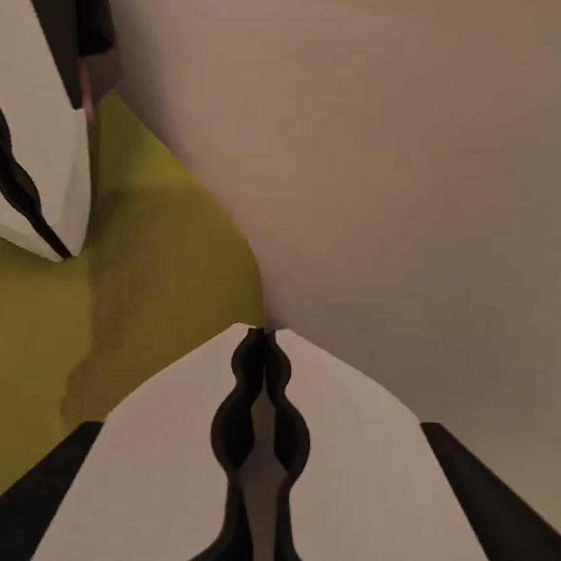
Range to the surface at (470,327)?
The surface at (470,327) lies at roughly 19.9 centimeters from the camera.
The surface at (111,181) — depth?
The camera is separated from the surface at (111,181) by 22.1 centimeters.
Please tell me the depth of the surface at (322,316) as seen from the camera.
The camera depth at the surface at (322,316) is 20.2 centimeters.
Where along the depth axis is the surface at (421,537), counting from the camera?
The surface at (421,537) is at a depth of 6.9 centimeters.
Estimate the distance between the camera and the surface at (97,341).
Seen from the camera, the surface at (97,341) lies at a depth of 20.4 centimeters.
